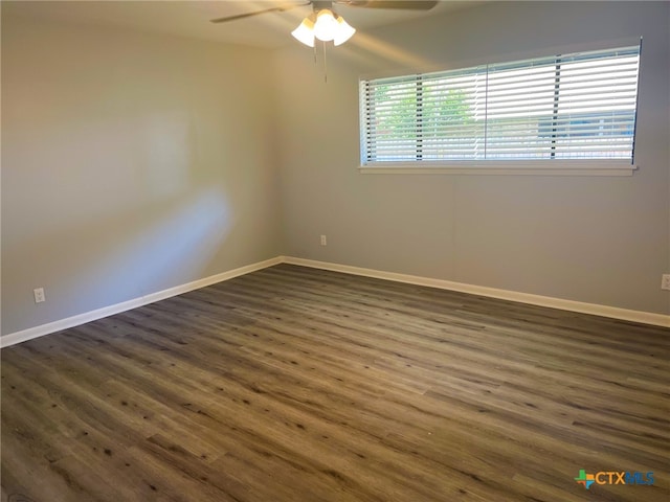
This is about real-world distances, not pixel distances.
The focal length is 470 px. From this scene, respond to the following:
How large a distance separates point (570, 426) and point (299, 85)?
4.10 metres

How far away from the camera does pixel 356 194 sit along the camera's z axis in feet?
15.9

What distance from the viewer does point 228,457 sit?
2.14 m

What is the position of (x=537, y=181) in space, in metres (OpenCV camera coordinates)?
(1.63, -0.56, 3.75)

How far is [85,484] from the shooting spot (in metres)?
2.00

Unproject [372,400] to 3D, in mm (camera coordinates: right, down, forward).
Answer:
(205, 822, 2570)

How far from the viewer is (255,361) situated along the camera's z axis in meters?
3.08

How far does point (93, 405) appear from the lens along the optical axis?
8.61ft

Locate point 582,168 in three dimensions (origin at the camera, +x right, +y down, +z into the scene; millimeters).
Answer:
(1873, -622, 3529)

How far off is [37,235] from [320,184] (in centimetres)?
270

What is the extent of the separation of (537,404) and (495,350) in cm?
64

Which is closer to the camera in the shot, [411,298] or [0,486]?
[0,486]

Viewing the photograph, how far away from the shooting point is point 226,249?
5023 millimetres

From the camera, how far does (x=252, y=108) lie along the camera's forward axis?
16.6ft

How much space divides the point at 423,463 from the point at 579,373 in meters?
1.29

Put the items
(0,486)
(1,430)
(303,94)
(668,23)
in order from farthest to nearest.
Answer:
(303,94)
(668,23)
(1,430)
(0,486)

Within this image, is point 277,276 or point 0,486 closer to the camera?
point 0,486

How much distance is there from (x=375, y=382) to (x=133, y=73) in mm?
3280

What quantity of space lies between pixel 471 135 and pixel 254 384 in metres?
2.75

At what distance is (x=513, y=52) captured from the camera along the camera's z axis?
12.0 feet

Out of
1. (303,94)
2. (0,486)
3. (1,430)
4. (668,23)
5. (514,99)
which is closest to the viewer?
(0,486)

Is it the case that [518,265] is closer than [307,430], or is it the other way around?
[307,430]

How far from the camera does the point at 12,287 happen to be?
136 inches
